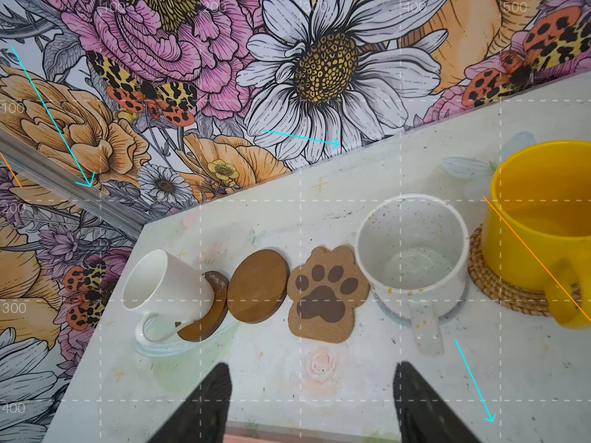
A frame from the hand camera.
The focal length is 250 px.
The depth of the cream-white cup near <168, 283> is thirty-three centimetres.
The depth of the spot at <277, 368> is thirty-one centimetres.
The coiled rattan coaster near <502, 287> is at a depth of twenty-three centimetres.
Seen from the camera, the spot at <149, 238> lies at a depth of sixty-five centimetres.
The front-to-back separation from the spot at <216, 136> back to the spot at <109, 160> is eight centimetres.
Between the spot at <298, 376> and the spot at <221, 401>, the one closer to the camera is the spot at <221, 401>.
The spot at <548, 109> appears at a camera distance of thirty centimetres.
